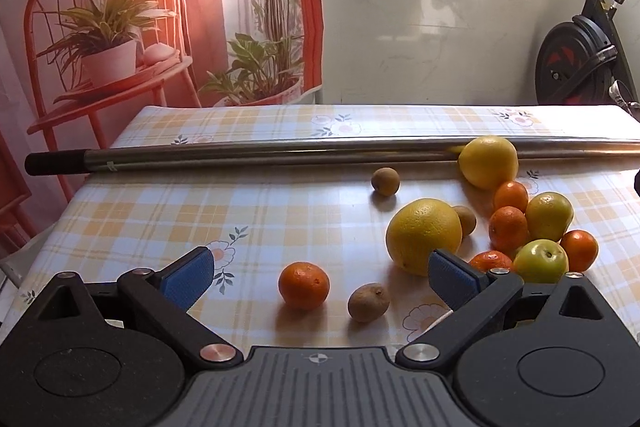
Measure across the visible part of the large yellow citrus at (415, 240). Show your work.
Actual size ≈ 5.9 cm
Opposite edges: (392, 260), (453, 209)
Size in the image = √((453 - 392)² + (260 - 209)²) = 80 px
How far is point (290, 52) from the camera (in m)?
1.07
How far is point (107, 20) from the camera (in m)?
0.62
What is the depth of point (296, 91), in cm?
115.9
